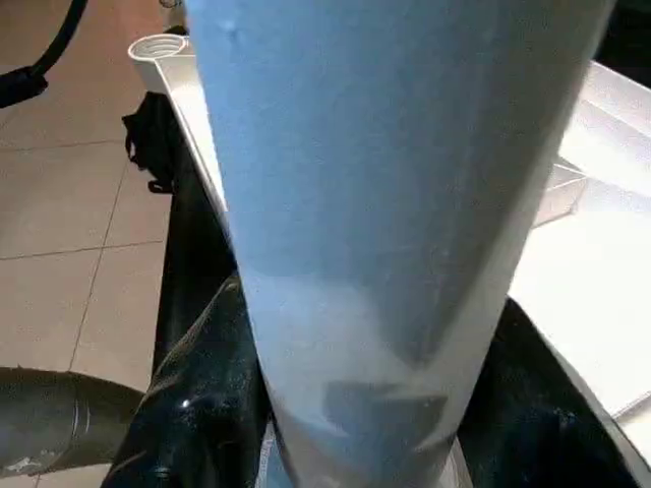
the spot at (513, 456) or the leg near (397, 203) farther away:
spot at (513, 456)
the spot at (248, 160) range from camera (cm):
4.7
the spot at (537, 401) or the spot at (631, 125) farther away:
spot at (631, 125)
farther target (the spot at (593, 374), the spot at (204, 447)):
spot at (593, 374)
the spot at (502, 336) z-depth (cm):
7.2
